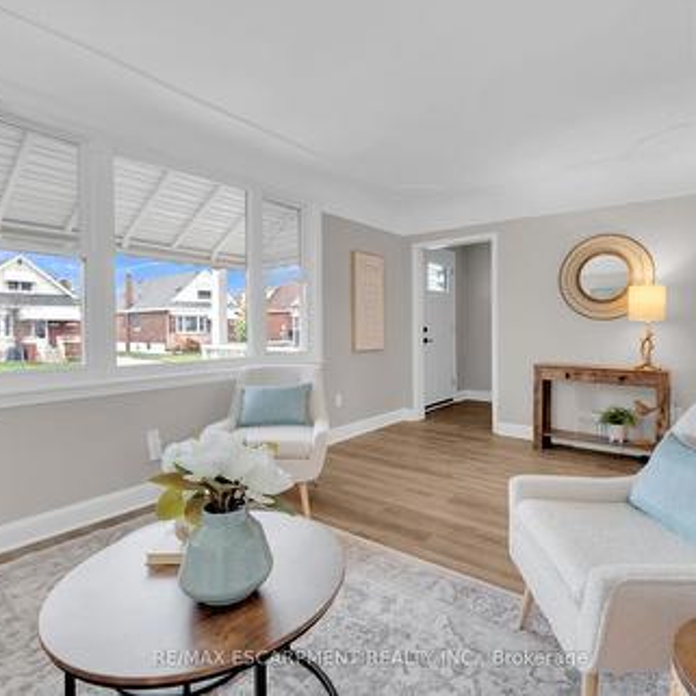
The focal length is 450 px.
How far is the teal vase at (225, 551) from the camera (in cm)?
103.7
